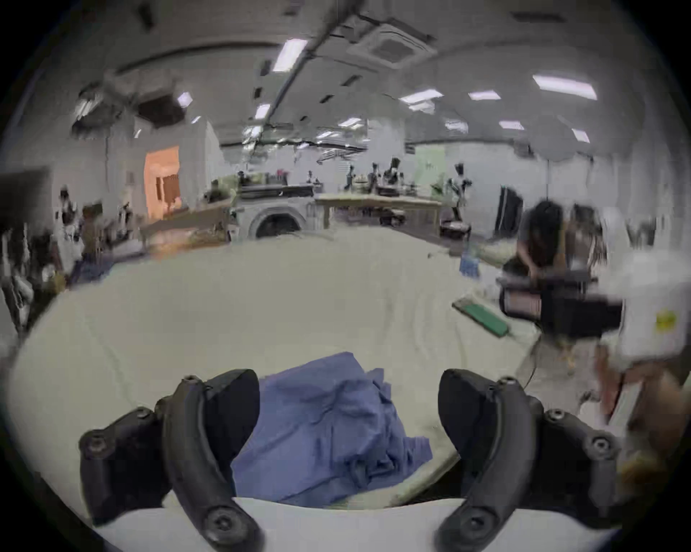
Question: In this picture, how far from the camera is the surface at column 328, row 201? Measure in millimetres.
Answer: 1517 mm.

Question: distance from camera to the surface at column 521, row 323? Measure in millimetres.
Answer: 422 mm.

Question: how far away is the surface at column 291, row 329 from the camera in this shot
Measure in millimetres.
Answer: 386 mm.

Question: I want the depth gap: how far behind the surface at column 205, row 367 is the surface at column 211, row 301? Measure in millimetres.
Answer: 179 mm.

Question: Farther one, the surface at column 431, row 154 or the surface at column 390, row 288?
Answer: The surface at column 431, row 154.

